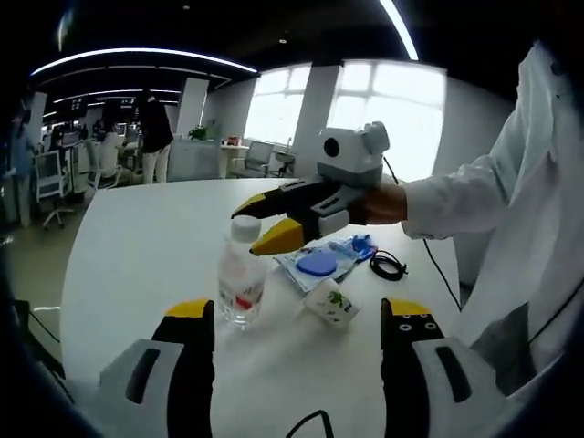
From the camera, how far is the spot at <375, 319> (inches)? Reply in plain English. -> From the lens, the spot at <375, 319> is about 12.4 inches away.
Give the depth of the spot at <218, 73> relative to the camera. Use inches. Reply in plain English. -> The camera is separated from the spot at <218, 73> by 153.0 inches.
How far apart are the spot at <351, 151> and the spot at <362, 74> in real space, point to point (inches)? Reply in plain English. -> The spot at <351, 151> and the spot at <362, 74> sit about 123.8 inches from each other.
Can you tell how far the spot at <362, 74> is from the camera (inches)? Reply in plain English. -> The camera is separated from the spot at <362, 74> by 89.4 inches.
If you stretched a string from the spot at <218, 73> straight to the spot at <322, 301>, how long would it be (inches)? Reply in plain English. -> The spot at <218, 73> and the spot at <322, 301> sit about 232.4 inches from each other.
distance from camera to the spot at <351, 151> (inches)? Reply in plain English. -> The camera depth at the spot at <351, 151> is 7.6 inches.
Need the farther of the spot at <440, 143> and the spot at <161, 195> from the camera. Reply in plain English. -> Comparing how far the spot at <440, 143> and the spot at <161, 195> are from the camera, the farther is the spot at <440, 143>.
